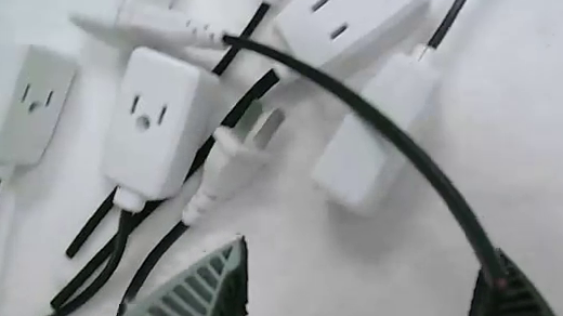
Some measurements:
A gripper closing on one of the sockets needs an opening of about 3 centimetres.
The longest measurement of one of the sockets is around 5 centimetres.
